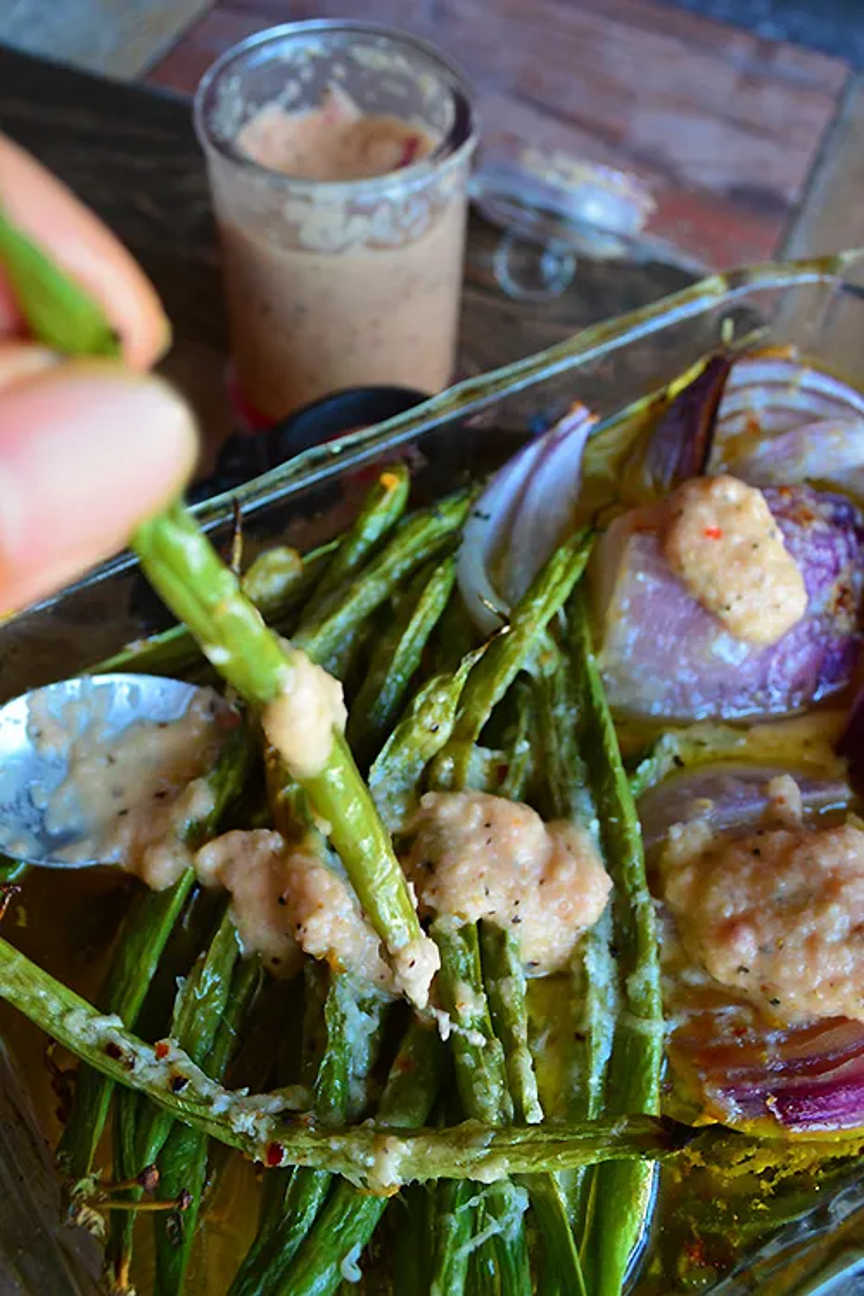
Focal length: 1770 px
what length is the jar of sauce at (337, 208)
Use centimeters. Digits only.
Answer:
7.7
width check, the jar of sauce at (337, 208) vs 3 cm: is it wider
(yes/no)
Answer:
yes
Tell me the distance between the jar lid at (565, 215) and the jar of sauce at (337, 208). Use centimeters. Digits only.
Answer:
10.5
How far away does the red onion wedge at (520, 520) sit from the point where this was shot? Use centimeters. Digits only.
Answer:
32.1
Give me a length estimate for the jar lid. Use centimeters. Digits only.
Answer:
6.1
